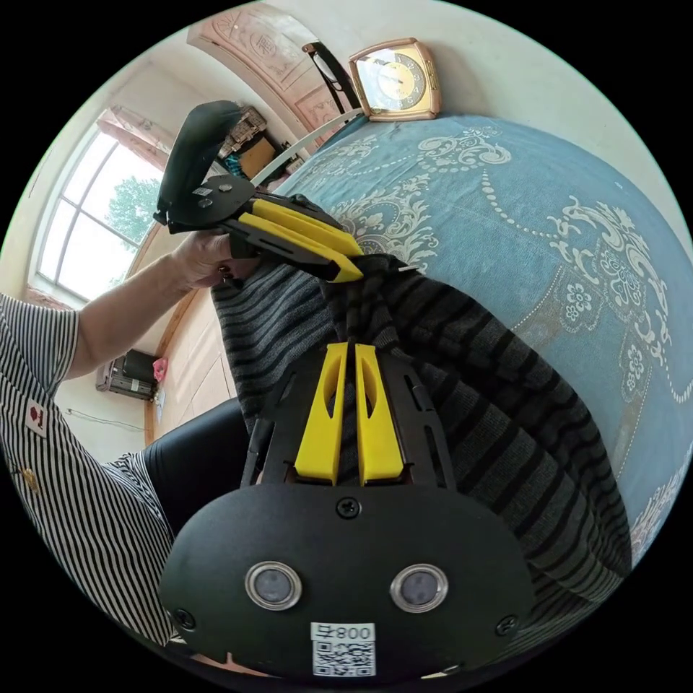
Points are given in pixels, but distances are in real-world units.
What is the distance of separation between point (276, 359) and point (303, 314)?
0.079 m

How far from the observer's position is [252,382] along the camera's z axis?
288mm

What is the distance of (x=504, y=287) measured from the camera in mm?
206

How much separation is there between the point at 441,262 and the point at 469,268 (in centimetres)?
4.2

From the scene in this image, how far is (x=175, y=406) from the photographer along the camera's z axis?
2024mm

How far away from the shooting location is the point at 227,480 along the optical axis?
0.977 feet

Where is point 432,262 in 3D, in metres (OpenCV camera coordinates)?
(0.124, -0.133, 0.266)

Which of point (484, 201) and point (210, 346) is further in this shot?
point (210, 346)

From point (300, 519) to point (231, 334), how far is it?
36.4 cm

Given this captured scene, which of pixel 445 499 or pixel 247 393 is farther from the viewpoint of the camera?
pixel 247 393

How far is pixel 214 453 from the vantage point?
0.984 ft

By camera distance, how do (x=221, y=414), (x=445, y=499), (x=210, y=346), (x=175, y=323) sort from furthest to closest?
(x=175, y=323) > (x=210, y=346) > (x=221, y=414) > (x=445, y=499)

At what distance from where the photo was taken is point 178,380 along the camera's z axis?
2.135 m

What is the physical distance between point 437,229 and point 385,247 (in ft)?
0.312

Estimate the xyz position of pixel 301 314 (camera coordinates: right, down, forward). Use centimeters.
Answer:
(-7.2, -5.8, 29.9)

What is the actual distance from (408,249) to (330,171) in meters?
0.541

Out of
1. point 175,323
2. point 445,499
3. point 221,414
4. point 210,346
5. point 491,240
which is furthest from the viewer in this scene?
point 175,323

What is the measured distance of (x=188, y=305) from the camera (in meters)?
2.719

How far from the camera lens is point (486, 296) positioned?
21.6 cm

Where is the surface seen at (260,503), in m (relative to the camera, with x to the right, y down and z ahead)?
(-0.025, 0.042, 0.044)

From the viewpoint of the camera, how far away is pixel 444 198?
0.945ft

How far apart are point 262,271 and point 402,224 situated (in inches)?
11.75

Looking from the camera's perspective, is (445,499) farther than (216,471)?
No
